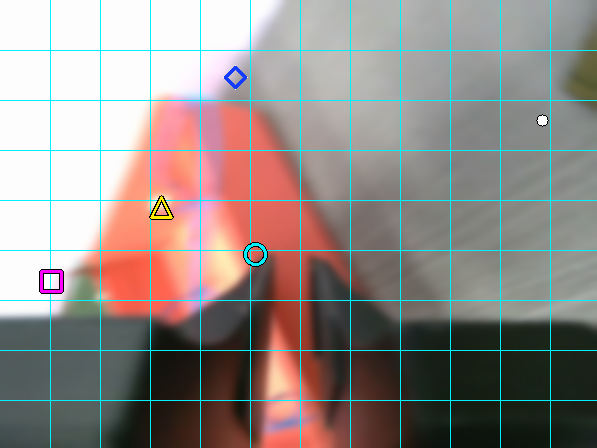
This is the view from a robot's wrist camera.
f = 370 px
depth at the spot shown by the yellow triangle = 26 cm
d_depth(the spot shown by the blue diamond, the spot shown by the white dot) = 12 cm
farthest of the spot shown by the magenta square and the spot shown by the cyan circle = the spot shown by the magenta square
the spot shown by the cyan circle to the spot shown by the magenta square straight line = 36 cm
